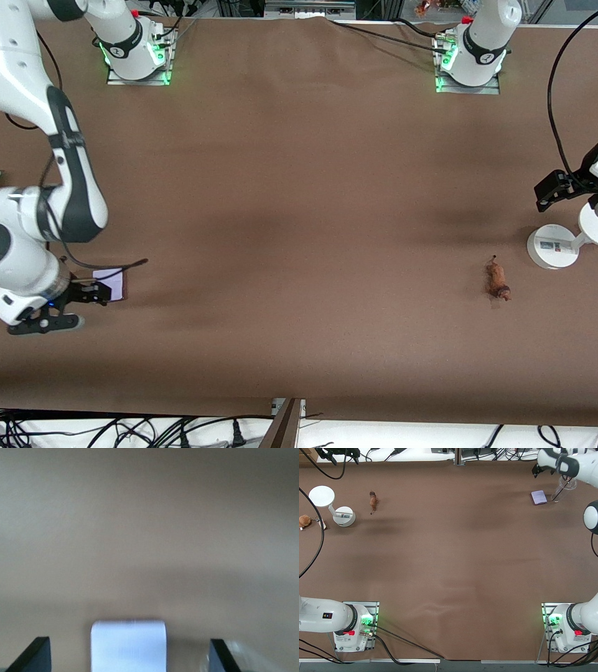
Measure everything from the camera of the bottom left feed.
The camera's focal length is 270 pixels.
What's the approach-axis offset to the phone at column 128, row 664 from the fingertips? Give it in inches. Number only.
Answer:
3.7
